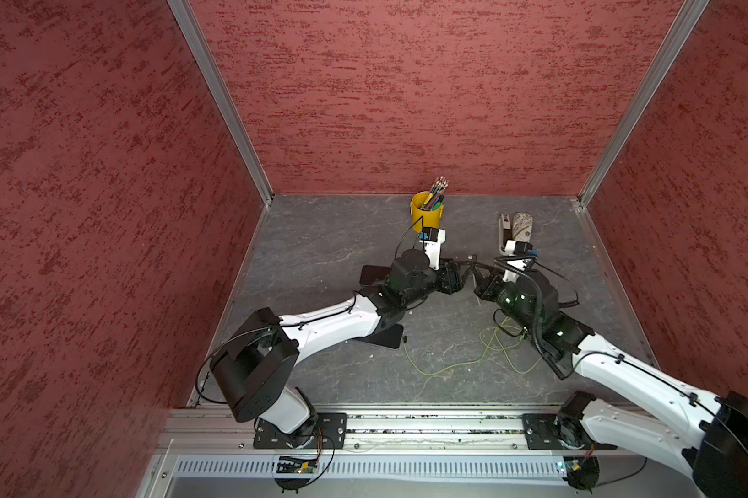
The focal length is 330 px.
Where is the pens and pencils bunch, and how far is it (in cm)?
(434, 200), 105.1 cm
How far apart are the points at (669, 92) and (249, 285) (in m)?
1.302
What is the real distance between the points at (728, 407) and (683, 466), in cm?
11.7
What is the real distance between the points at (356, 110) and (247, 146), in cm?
38.9
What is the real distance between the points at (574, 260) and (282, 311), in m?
0.912
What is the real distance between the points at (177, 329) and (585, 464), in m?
0.989
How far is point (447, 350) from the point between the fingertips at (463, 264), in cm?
25.2
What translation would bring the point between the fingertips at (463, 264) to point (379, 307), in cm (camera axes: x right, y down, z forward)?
-18.5, 5.9, -19.3
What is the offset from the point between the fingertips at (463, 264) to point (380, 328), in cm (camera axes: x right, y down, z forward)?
-18.4, 10.2, -17.6
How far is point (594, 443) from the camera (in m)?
0.641
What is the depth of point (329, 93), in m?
0.956
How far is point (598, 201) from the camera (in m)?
1.206
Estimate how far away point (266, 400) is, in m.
0.455
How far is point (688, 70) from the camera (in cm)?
81.5
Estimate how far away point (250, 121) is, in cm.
103.4
